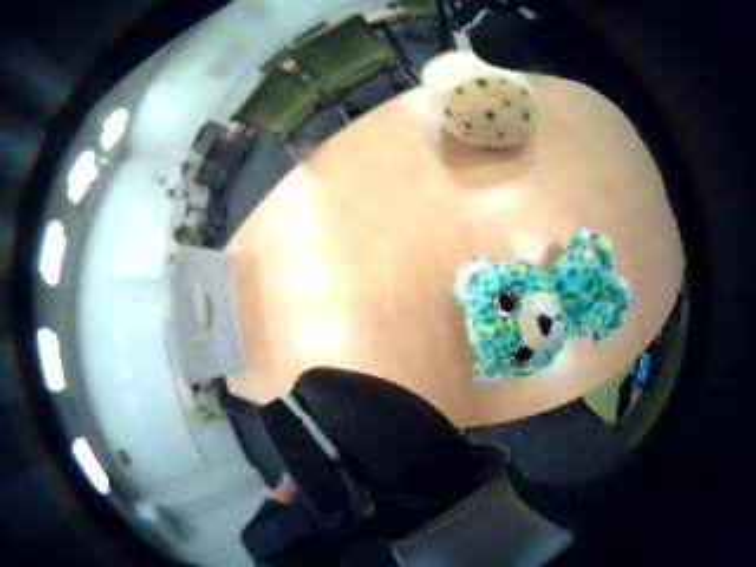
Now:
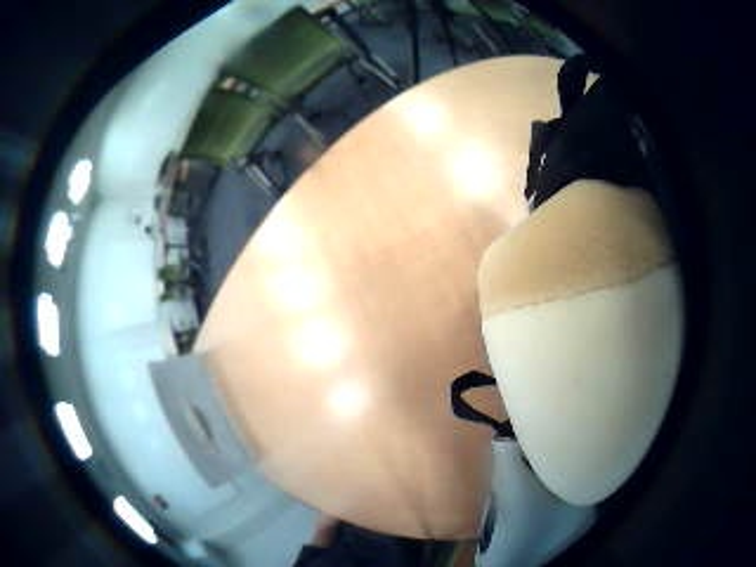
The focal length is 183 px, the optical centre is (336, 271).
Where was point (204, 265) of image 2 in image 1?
[220, 233]
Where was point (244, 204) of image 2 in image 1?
[273, 178]
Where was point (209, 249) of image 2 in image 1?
[228, 217]
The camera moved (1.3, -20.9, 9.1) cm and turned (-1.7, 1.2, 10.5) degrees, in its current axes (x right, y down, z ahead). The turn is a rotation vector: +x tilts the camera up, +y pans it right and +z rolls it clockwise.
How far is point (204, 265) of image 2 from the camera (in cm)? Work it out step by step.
In image 1: (220, 233)
Lens distortion: too large to triangulate
Depth by eye ≈ 182.2 cm
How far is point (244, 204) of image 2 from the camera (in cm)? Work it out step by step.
In image 1: (273, 178)
Lens distortion: too large to triangulate
Depth by eye ≈ 138.2 cm
